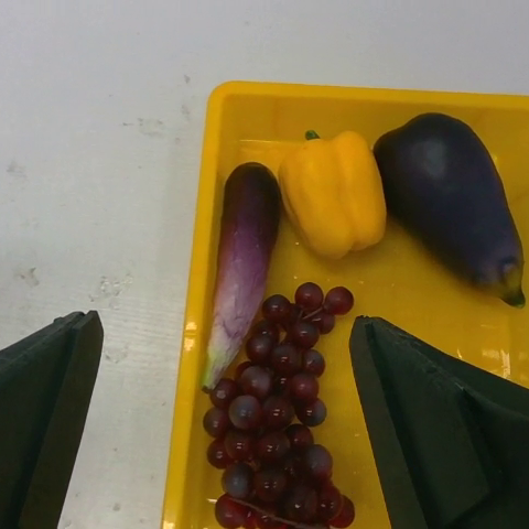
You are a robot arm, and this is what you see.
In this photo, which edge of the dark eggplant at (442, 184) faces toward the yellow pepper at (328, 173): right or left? left
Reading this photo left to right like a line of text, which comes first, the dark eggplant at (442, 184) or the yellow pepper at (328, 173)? the yellow pepper
